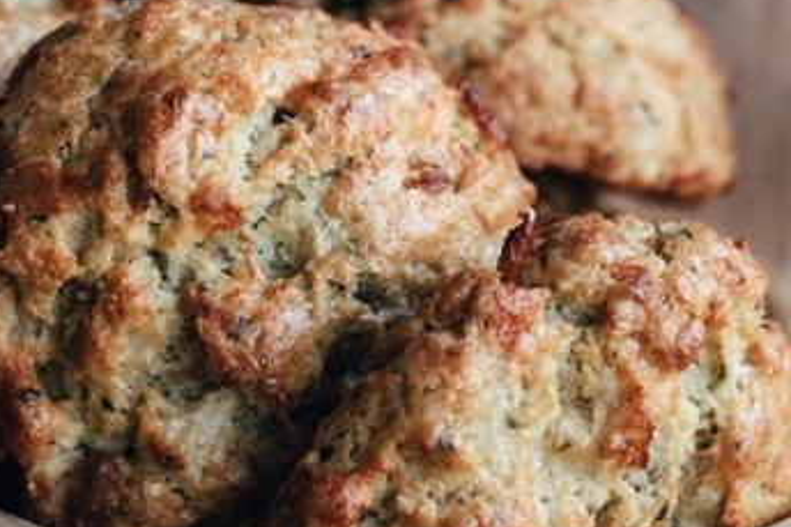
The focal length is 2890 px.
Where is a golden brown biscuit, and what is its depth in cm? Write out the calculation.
Position in the image: (203, 251)
Edge pixels: (14, 454), (401, 40)
Size in pixels = sqrt((401 - 14)^2 + (454 - 40)^2) = 567 px
Real size ≈ 7.7 cm
Distance from the camera = focal length * real size / size in pixels = 2890 * 7.7 / 567 = 39.2 cm
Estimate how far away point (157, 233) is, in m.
0.392
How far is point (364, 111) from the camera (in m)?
0.395
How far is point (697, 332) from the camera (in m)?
0.382
